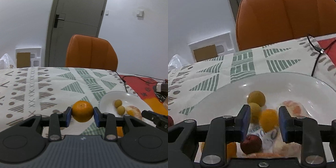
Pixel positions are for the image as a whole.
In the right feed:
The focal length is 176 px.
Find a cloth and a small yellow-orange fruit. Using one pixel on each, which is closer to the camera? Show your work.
Cloth: pixel (211, 77), depth: about 40.9 cm
Small yellow-orange fruit: pixel (269, 119), depth: about 20.7 cm
Depths: 20.7 < 40.9
Answer: small yellow-orange fruit
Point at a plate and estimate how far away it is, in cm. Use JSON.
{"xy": [329, 95], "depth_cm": 20.6}
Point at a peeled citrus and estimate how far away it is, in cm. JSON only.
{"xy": [292, 107], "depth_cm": 22.1}
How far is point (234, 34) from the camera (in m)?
1.723
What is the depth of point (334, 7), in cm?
68.8
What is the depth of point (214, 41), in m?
1.722
